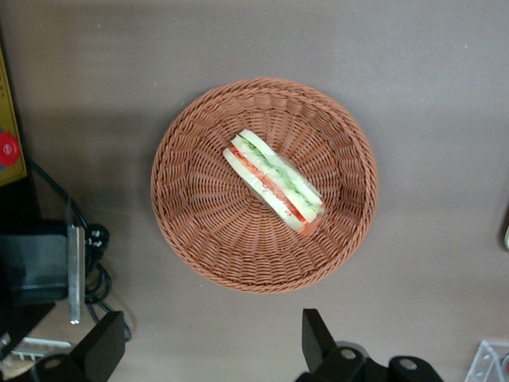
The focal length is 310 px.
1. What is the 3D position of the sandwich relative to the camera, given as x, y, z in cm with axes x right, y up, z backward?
(2.0, 1.5, -34.7)
